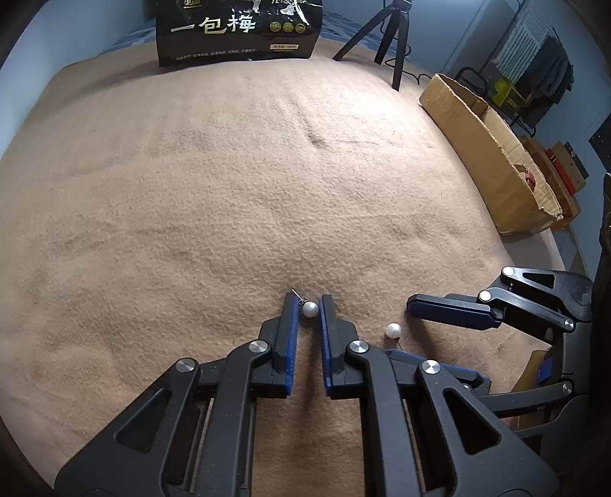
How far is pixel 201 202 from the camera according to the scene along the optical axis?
135 mm

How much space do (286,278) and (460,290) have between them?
0.444 feet

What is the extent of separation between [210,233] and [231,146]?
0.249 ft

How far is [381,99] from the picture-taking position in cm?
27.0

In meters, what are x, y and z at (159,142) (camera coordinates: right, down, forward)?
(-0.118, -0.079, 0.150)

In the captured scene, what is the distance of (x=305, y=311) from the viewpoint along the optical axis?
12.0 centimetres

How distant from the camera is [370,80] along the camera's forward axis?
0.31 m

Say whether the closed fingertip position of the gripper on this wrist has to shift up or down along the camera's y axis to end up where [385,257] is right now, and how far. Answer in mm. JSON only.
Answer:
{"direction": "up", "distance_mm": 24}

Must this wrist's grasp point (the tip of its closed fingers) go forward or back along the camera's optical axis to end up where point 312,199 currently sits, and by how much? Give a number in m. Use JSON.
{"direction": "forward", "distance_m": 0.025}

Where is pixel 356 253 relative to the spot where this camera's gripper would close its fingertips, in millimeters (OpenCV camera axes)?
(31, -27, 14)

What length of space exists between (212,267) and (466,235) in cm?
21.1

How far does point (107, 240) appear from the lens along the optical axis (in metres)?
0.11

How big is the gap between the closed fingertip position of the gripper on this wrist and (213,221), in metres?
0.07

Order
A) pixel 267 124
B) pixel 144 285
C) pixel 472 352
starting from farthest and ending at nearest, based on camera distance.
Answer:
pixel 267 124 → pixel 472 352 → pixel 144 285

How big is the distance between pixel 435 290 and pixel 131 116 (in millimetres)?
305

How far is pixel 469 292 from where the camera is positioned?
15.5cm

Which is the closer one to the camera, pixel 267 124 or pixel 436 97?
pixel 267 124

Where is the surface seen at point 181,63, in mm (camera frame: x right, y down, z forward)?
(-166, -236, 212)

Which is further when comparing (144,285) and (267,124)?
(267,124)

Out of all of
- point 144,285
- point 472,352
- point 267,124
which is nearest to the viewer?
point 144,285

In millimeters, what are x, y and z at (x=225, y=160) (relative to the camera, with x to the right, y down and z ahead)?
(-58, -58, 155)

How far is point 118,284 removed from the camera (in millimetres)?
100

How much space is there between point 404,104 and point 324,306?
1.058 ft

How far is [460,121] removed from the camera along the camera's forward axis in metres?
0.23

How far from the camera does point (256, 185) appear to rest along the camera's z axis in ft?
0.50

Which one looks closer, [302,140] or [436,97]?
[302,140]

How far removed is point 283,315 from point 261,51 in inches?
13.56
